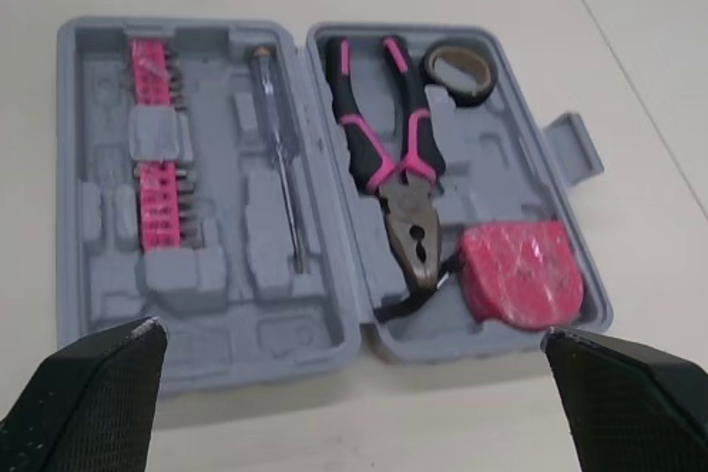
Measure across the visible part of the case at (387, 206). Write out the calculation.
Real size ≈ 24.7 cm
Edge pixels: (57, 206), (569, 206)
Size in pixels = 569 − 57 = 512 px
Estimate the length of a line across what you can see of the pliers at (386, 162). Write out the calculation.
Real size ≈ 4.8 cm
Edge pixels: (350, 173), (438, 148)
Size in pixels = √((438 − 350)² + (173 − 148)²) = 91 px
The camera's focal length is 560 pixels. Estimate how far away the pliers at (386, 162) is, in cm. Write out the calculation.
Distance from the camera = focal length × real size ÷ size in pixels = 560 × 4.8 ÷ 91 = 29.5 cm
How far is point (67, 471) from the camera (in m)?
0.062
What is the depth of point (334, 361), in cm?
23.1
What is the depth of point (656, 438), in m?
0.070
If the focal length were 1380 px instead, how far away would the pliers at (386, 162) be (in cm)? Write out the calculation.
Distance from the camera = focal length × real size ÷ size in pixels = 1380 × 4.8 ÷ 91 = 72.8 cm
